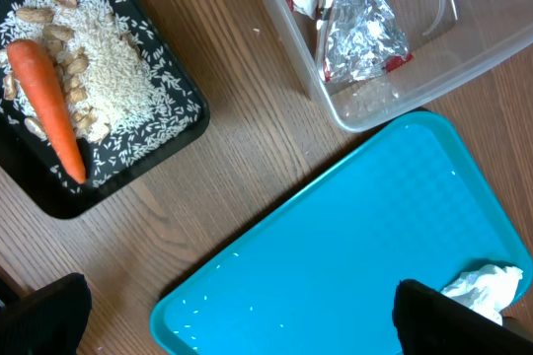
Question: Is the white napkin located at (482, 290) inside 89 cm of the manipulator's finger tips?
Answer: yes

